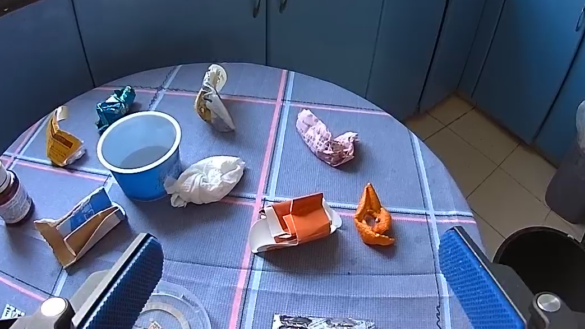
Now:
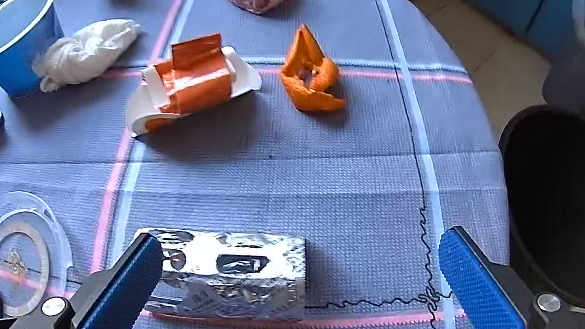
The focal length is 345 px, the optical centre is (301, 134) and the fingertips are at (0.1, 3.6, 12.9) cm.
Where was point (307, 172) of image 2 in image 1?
[371, 283]
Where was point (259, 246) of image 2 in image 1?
[350, 326]
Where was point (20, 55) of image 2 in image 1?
[155, 175]
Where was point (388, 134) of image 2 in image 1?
[420, 260]
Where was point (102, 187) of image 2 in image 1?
[233, 285]
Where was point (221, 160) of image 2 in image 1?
[317, 273]
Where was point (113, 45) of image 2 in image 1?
[230, 179]
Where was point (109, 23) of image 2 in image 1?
[224, 160]
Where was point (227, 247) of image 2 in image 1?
[331, 326]
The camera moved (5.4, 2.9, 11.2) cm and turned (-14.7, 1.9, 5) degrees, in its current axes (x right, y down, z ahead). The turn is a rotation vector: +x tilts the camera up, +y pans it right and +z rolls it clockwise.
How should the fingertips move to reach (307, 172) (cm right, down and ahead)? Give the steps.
Match in image 1: (371, 283)
Lens distortion: too large to triangulate
Estimated depth ~ 17.6 cm
Right of the camera = (x - centre x) * depth / focal length = (307 - 301) * 17.6 / 345 = 0.3 cm
Down from the camera = (y - centre y) * depth / focal length = (172 - 134) * 17.6 / 345 = 1.9 cm
Offset = (right, down, depth) - fingertips = (0.3, 1.9, 17.6) - (0.1, 3.6, 12.9) = (0.2, -1.7, 4.7) cm
Would closing now pinch that exact spot? no
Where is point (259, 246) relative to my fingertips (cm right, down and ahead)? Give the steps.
Match in image 1: (350, 326)
Lens distortion: too large to triangulate
Estimated depth ~ 13.4 cm
Right of the camera ~ -1.7 cm
Down from the camera ~ 4.6 cm
Offset = (right, down, depth) - fingertips = (-1.7, 4.6, 13.4) - (0.1, 3.6, 12.9) = (-1.8, 1.0, 0.5) cm
Would closing now pinch that exact spot? maybe
